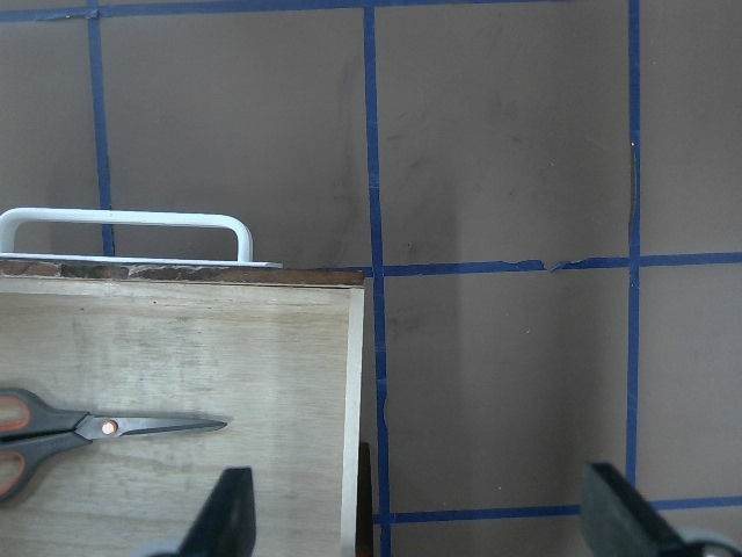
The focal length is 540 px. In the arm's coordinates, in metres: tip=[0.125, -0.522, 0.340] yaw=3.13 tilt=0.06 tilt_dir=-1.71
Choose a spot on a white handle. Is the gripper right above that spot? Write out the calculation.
White handle: pixel (12, 219)
Where the gripper would land: (385, 327)
Error right in the image: about -0.244 m
Error up in the image: about 0.095 m
Image right, in the arm's axes = (cos(yaw), sin(yaw)) = (cos(3.13), sin(3.13)) = (-1.000, 0.012)
Image up, in the arm's axes = (-sin(yaw), cos(yaw)) = (-0.012, -1.000)
Move = error right * image right + error up * image up = -0.244 * (-1.000, 0.012) + 0.095 * (-0.012, -1.000) = (0.243, -0.098) m
Target = tip + move = (0.125, -0.522) + (0.243, -0.098) = (0.368, -0.620) m
Length of the move = sqrt(0.243^2 + (-0.098)^2) = 0.262 m
Lined up (within 0.02 m)? 0.262 >= 0.02, so no
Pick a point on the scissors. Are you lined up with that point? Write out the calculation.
Scissors: pixel (37, 429)
Where the gripper would land: (385, 327)
Error right in the image: about -0.239 m
Error up in the image: about -0.046 m
Image right, in the arm's axes = (cos(yaw), sin(yaw)) = (cos(3.13), sin(3.13)) = (-1.000, 0.012)
Image up, in the arm's axes = (-sin(yaw), cos(yaw)) = (-0.012, -1.000)
Move = error right * image right + error up * image up = -0.239 * (-1.000, 0.012) + (-0.046) * (-0.012, -1.000) = (0.240, 0.043) m
Target = tip + move = (0.125, -0.522) + (0.240, 0.043) = (0.365, -0.479) m
Length of the move = sqrt(0.240^2 + 0.043^2) = 0.244 m
Lined up (within 0.02 m)? 0.244 >= 0.02, so no
